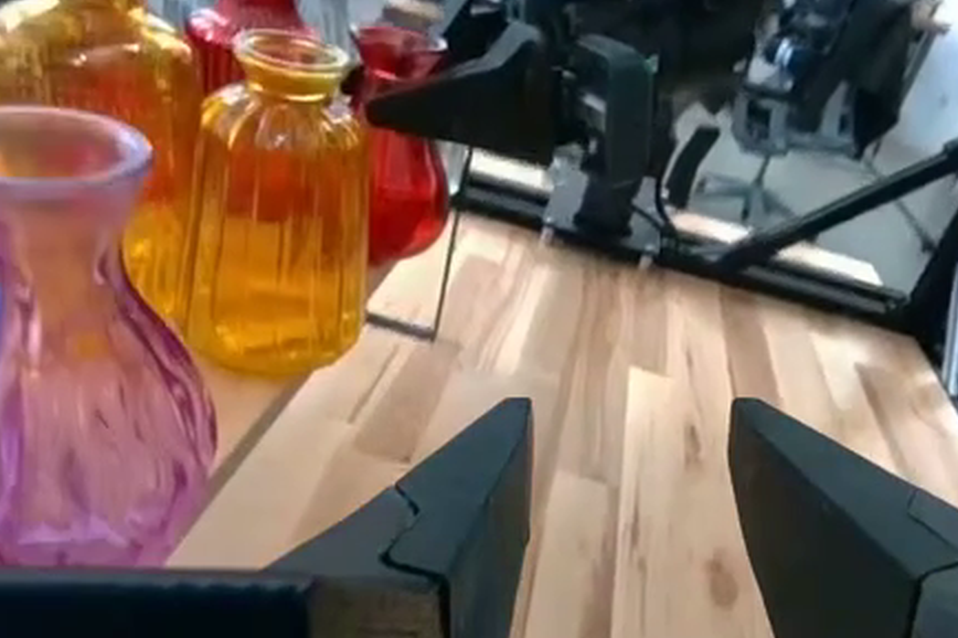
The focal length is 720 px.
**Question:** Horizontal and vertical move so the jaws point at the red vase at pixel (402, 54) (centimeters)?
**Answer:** 8.7 cm to the left; 5.3 cm up

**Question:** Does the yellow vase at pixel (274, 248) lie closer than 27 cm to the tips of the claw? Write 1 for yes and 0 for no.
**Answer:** 1

